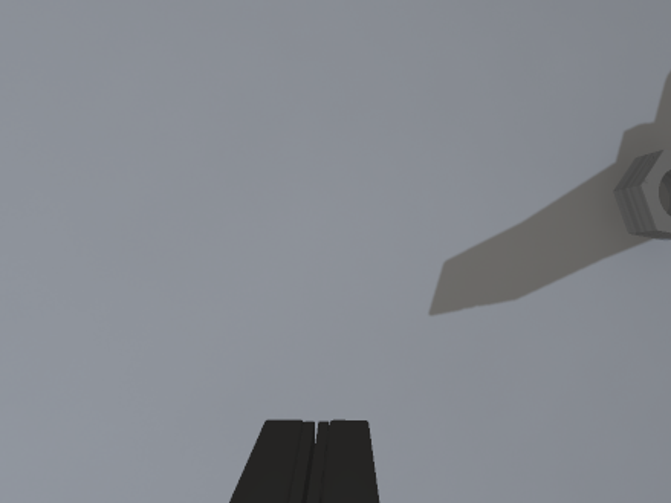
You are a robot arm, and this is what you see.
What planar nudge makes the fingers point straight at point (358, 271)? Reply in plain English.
For a straight-on approach to point (358, 271), shift the end effector 0.8 centimeters to the right and 2.1 centimeters up.
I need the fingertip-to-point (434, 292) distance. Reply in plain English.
The distance separating point (434, 292) from the fingertips is 6.6 centimeters.
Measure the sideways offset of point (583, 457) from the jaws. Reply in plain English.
The lateral move that lines the hand up with point (583, 457) is 7.7 centimeters to the right.
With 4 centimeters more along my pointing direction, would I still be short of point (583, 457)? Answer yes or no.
Yes
